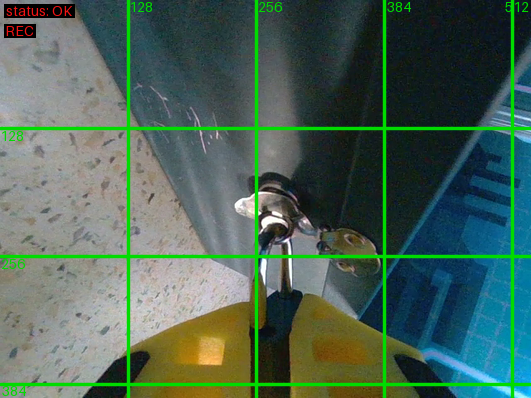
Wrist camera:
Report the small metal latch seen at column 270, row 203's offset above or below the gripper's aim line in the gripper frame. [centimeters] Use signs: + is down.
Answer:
-3.8
